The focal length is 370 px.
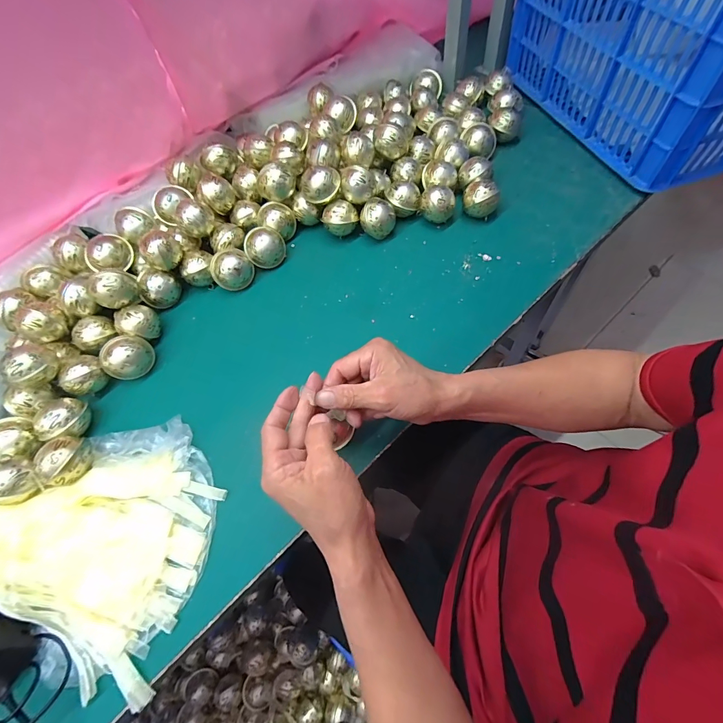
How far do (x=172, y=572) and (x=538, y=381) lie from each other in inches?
17.69

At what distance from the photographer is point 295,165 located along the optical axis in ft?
2.056

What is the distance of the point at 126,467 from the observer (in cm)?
45.3

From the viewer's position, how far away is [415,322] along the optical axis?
0.526m

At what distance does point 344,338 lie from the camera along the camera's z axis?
0.535 meters

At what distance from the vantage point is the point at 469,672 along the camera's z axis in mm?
440

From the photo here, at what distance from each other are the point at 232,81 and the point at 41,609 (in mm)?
868

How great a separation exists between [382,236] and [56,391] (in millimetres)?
533

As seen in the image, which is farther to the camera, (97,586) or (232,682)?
(232,682)

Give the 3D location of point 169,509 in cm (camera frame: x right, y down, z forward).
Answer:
(-22.6, 17.4, 44.1)

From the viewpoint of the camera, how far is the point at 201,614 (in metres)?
0.391

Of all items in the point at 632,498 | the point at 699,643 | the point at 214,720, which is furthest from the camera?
the point at 214,720

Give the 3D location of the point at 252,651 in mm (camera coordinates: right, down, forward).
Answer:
(-215, 577, 742)

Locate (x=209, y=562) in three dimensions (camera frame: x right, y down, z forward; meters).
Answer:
(-0.167, 0.221, 0.411)

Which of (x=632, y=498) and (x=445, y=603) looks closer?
(x=632, y=498)

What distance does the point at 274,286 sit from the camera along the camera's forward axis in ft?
1.947

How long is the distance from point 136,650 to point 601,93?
1.047 metres

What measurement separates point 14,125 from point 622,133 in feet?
4.265

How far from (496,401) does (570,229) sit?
1.255ft

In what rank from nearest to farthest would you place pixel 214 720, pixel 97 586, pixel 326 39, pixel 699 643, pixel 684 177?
1. pixel 699 643
2. pixel 97 586
3. pixel 684 177
4. pixel 214 720
5. pixel 326 39

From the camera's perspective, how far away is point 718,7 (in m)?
0.461

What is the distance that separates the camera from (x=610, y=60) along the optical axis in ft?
1.993

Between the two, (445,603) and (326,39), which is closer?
(445,603)
